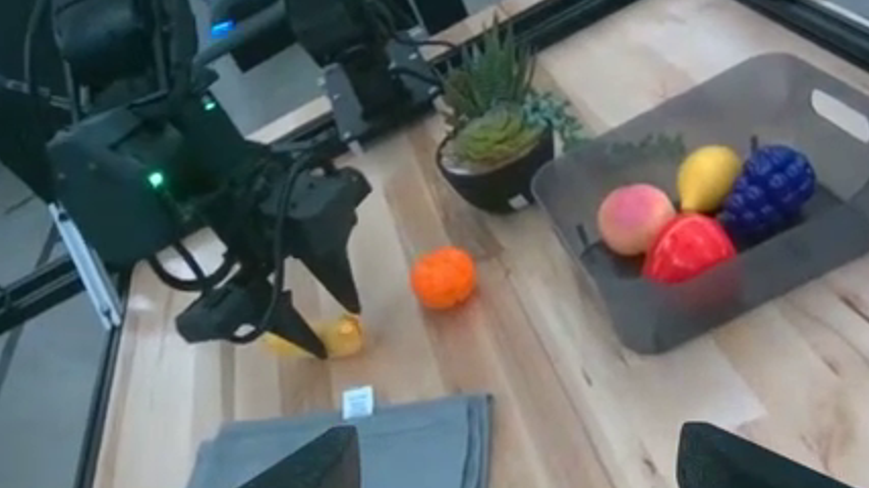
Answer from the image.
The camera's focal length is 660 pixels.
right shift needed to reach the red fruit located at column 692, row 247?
Yes.

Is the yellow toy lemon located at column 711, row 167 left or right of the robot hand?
Right.

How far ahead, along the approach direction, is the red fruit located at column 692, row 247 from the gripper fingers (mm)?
300 millimetres.

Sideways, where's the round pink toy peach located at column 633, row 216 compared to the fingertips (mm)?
Right 108 millimetres.

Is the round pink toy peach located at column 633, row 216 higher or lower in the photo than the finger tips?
Higher.

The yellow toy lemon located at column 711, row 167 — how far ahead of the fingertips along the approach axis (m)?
0.372 metres.

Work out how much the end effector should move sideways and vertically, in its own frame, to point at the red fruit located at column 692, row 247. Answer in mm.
Right 131 millimetres; down 35 millimetres.

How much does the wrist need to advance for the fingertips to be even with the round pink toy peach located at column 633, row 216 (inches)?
14.1 inches.

